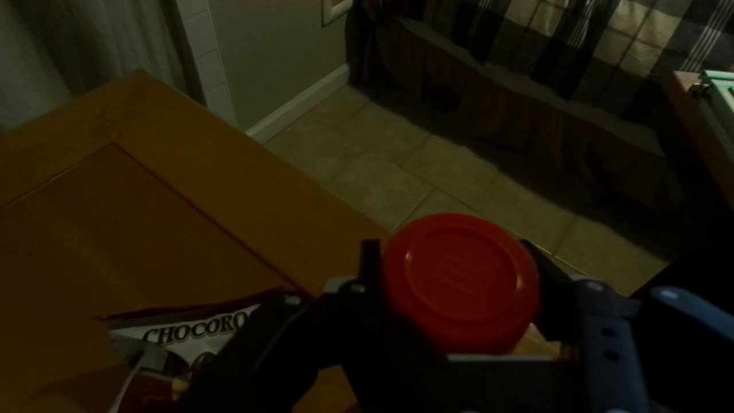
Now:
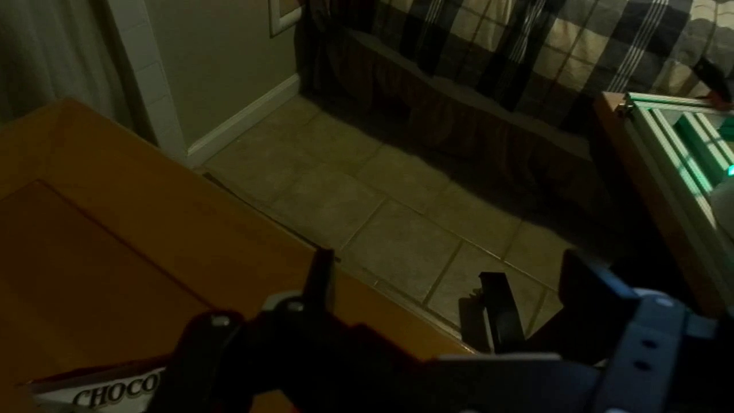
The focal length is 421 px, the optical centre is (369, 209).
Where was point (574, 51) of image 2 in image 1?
[641, 33]
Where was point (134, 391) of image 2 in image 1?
[198, 332]
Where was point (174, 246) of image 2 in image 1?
[233, 207]
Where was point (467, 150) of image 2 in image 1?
[519, 141]
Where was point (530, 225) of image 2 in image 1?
[585, 220]
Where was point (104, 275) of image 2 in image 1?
[170, 230]
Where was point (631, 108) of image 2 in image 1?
[708, 87]
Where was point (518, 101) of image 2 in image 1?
[576, 88]
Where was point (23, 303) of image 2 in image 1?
[98, 253]
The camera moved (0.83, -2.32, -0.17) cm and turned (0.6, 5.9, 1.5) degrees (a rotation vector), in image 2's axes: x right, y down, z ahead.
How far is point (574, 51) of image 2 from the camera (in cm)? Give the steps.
Same point in image 1: (641, 33)
Lens distortion: small
Corrected for the turn = (641, 33) rotated by (-0.6, -5.9, -1.5) degrees = (578, 42)
Disparity in y = 42 - 51 = -9 px, too small to triangulate
Depth ≈ 125.7 cm
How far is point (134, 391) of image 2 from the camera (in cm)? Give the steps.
Same point in image 1: (198, 332)
Lens distortion: small
Corrected for the turn = (198, 332) rotated by (-0.6, -5.9, -1.5) degrees = (148, 348)
Disparity in y = 348 - 391 = -43 px
Pixels from centre = 348 - 209 = 139 px
Depth = (focal length * move down - pixels from centre * move ahead) / disparity = (421 * (-2.32) - 139 * (-0.17)) / (-43) = (-976.72 - (-23.63)) / (-43) = -953.09 / (-43) = 22.2 cm
